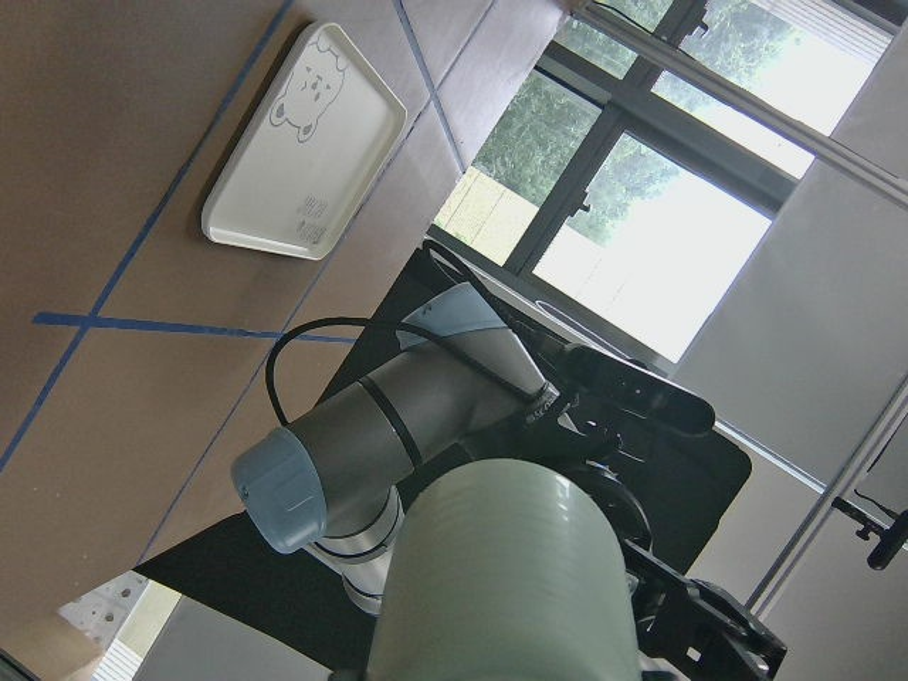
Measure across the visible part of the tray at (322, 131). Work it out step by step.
Physical size ~ 22.4 cm
Edge pixels: (255, 249), (364, 58)
Apparent size = sqrt((364 - 255)**2 + (249 - 58)**2) = 220 px
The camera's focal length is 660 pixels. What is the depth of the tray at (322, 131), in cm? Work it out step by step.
Depth = focal length * physical size / apparent size = 660 * 22.4 / 220 = 67.2 cm
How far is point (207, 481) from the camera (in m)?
1.018
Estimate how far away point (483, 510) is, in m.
0.158
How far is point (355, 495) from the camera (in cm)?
44.9
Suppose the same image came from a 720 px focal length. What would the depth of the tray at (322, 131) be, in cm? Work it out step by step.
Depth = focal length * physical size / apparent size = 720 * 22.4 / 220 = 73.3 cm
